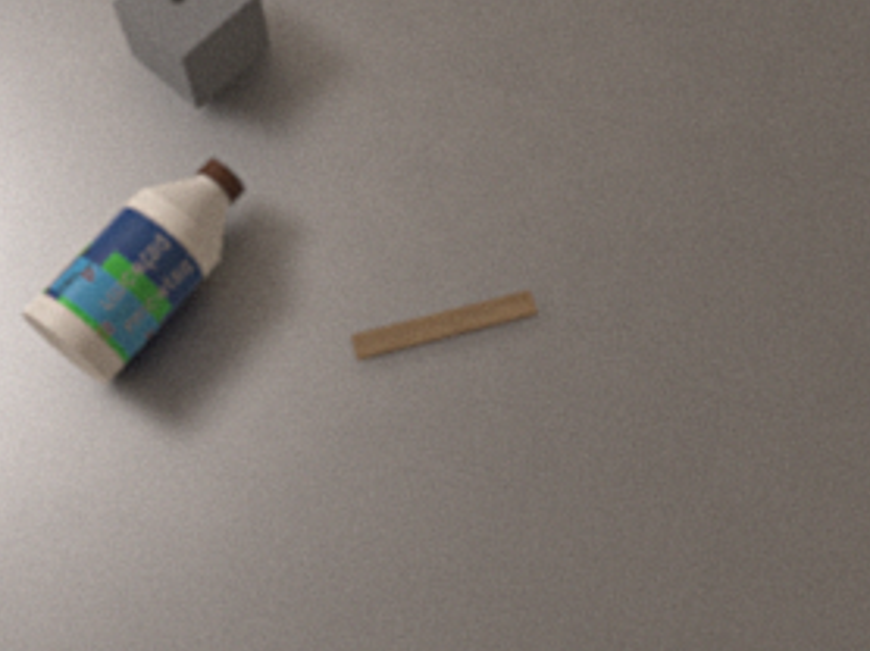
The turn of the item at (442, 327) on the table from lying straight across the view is 16°.
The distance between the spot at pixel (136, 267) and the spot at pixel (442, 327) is 19 cm.
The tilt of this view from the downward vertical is 22°.
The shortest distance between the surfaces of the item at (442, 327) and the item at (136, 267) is 9 cm.
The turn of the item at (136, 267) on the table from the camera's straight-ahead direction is 37°.
